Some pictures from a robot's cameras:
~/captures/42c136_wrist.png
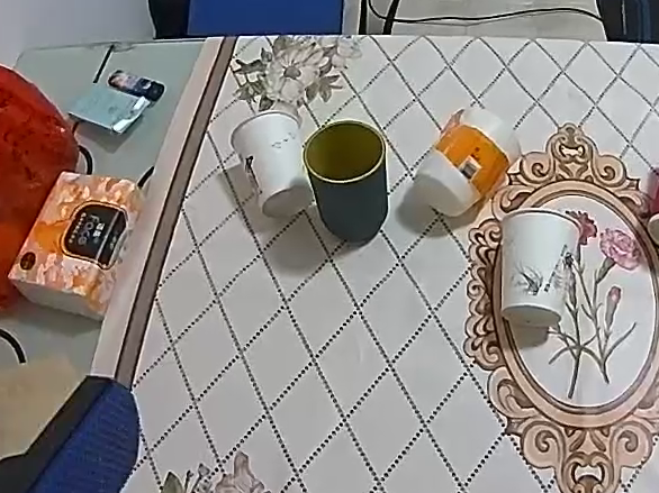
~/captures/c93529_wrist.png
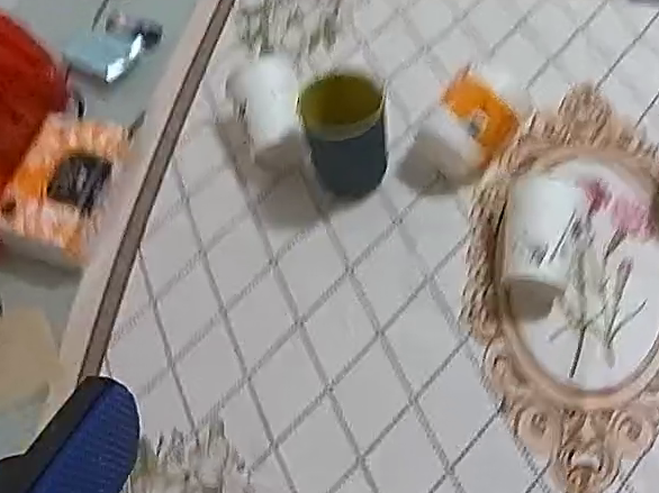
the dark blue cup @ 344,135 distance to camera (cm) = 55
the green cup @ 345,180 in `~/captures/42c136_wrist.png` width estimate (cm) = 7
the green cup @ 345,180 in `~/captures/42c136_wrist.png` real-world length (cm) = 12
